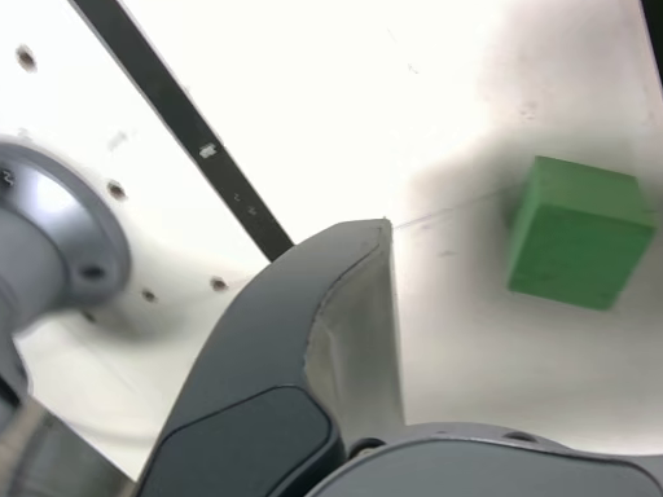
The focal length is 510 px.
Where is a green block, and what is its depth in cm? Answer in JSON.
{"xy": [584, 231], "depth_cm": 17.1}
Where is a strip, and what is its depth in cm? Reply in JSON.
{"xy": [106, 17], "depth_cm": 20.3}
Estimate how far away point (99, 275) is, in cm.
27.7
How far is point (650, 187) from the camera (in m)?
0.198
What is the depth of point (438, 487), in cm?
5.6
